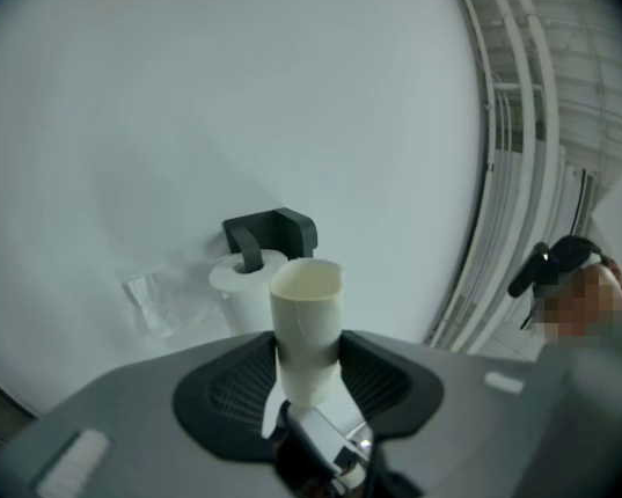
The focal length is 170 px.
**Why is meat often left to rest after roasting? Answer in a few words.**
To keep it juicy

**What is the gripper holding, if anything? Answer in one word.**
Tube

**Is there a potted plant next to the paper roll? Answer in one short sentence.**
No, there is no potted plant next to the paper roll.

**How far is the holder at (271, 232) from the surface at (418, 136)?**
45.9 centimeters

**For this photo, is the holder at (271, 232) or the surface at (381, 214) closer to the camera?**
The holder at (271, 232)

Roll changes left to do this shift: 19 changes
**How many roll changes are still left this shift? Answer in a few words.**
19 changes

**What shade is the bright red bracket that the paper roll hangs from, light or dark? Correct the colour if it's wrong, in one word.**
Black

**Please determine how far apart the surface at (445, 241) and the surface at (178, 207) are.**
99.7 centimeters

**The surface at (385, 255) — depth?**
46.2 centimeters

